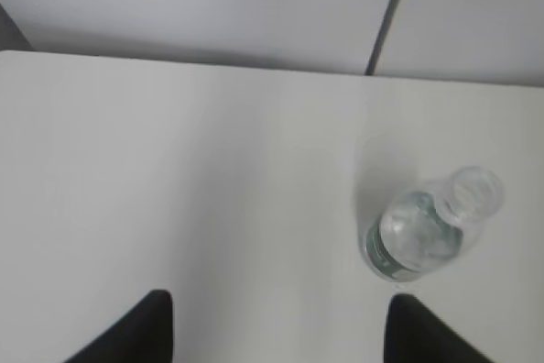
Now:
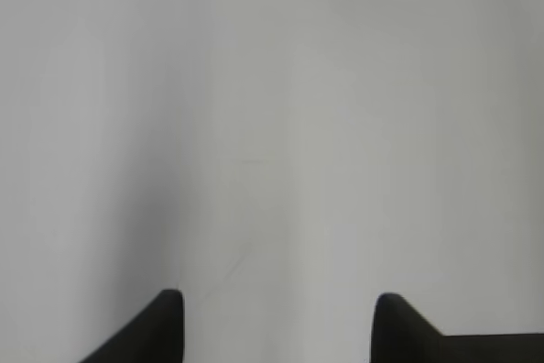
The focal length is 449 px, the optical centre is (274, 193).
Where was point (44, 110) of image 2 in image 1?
out of view
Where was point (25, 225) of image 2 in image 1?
out of view
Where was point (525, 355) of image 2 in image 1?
out of view
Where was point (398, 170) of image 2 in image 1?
out of view
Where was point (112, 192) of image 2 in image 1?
out of view
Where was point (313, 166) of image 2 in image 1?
out of view
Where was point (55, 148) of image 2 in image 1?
out of view
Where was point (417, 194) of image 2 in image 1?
out of view
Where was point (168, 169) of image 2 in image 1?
out of view
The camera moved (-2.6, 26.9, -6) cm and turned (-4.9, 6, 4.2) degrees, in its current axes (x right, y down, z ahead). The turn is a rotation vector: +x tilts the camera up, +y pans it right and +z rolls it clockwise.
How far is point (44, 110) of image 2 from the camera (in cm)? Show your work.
Match in image 1: out of view, so can't triangulate
Estimated depth ≈ 39.7 cm
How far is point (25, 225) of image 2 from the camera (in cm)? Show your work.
Match in image 1: out of view, so can't triangulate
Estimated depth ≈ 36.8 cm
